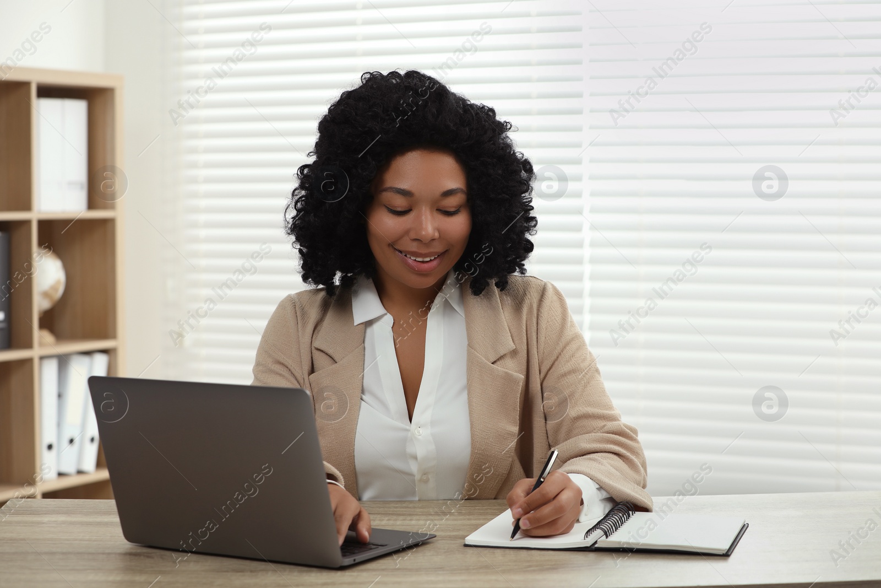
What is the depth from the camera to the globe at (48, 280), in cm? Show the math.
Edges: (42, 246), (42, 313)
Physical size across the view ~ 24.2 cm
Size in pixels = 313 - 246 = 67 px
Focal length ~ 790 px
Distance from the camera = focal length * physical size / size in pixels = 790 * 24.2 / 67 = 285.3 cm
